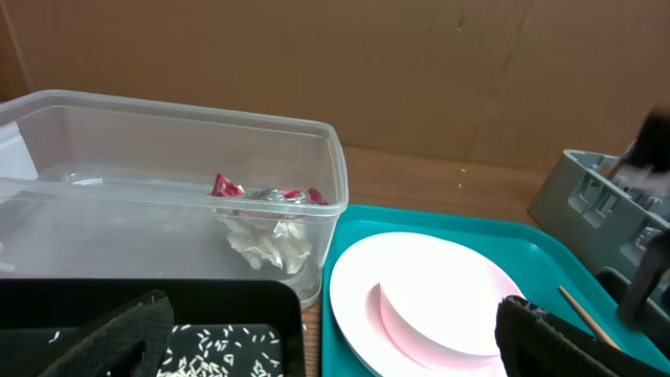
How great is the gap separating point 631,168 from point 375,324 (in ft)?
0.720

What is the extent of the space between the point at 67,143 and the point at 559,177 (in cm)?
62.6

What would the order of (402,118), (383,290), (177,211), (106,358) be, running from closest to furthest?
(106,358)
(177,211)
(383,290)
(402,118)

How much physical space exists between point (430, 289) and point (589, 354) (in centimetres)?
22.6

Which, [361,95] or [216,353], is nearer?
[216,353]

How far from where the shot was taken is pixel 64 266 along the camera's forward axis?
263mm

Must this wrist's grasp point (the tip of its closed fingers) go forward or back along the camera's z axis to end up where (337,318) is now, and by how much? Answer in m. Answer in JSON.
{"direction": "forward", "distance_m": 0.171}

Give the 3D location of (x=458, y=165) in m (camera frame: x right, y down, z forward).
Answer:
(0.226, -0.044, 0.629)

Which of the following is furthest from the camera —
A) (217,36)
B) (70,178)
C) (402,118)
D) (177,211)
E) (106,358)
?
(402,118)

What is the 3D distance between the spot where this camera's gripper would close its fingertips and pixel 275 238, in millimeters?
180

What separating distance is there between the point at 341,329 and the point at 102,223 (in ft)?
0.631

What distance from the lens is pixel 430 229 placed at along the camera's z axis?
430mm

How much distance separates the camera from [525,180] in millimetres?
624

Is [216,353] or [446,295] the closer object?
[216,353]

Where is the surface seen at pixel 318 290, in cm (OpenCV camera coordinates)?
(-1.5, 9.0, 30.2)

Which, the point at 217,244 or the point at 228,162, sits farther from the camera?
the point at 228,162

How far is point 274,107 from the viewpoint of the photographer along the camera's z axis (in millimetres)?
590

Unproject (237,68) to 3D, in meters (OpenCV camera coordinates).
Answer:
(-0.162, -0.198, 0.555)

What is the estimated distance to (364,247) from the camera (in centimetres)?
33.8

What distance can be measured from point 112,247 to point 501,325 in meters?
0.273

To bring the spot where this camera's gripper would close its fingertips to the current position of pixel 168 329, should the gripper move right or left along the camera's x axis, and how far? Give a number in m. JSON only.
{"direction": "left", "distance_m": 0.046}

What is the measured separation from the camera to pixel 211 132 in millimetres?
392

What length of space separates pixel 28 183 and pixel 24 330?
10.7 cm

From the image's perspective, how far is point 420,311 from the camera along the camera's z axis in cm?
26.0

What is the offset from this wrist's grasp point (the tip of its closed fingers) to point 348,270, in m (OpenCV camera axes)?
(0.012, 0.040, 0.216)

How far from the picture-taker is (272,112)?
595 mm

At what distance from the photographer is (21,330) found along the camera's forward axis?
0.780 feet
